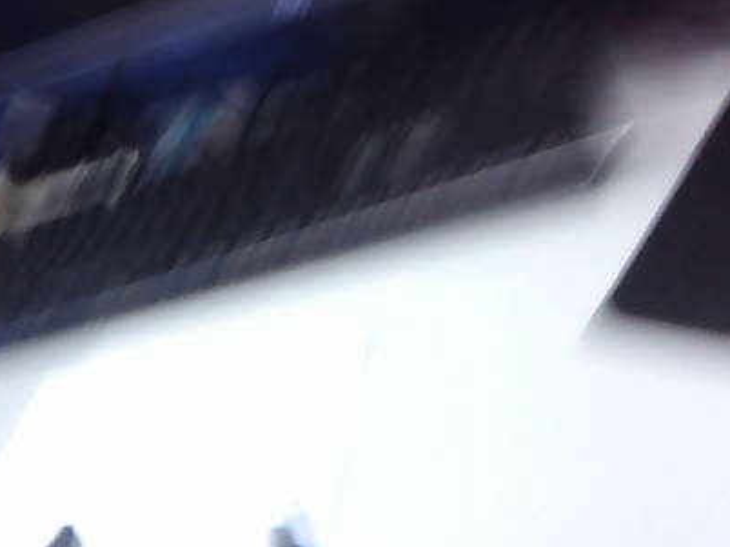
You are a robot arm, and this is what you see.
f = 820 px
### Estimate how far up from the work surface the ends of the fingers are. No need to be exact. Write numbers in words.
eighteen centimetres

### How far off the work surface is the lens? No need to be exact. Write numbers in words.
twenty-five centimetres

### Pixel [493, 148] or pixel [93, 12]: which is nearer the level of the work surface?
pixel [493, 148]

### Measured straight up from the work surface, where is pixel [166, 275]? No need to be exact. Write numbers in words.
two centimetres

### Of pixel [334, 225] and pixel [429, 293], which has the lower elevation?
pixel [429, 293]

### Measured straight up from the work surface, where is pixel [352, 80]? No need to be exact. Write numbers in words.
five centimetres

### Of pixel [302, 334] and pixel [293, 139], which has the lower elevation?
pixel [302, 334]

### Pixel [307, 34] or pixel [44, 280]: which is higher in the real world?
pixel [307, 34]

